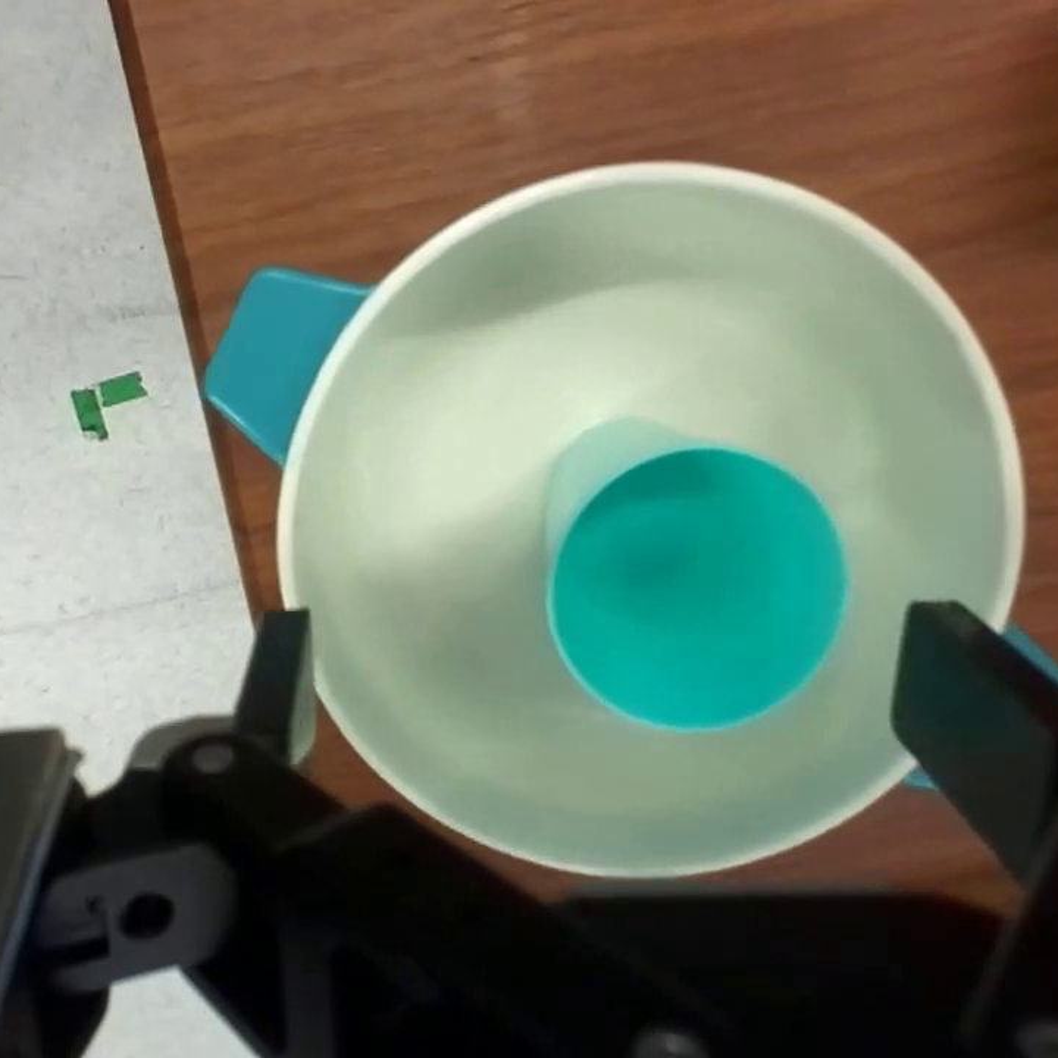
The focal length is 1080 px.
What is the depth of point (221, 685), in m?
1.055
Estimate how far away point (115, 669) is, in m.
1.061
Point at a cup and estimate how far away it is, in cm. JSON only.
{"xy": [695, 589], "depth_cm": 18.3}
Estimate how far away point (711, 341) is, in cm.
23.0
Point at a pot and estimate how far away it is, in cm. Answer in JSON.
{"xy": [432, 485], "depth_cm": 24.1}
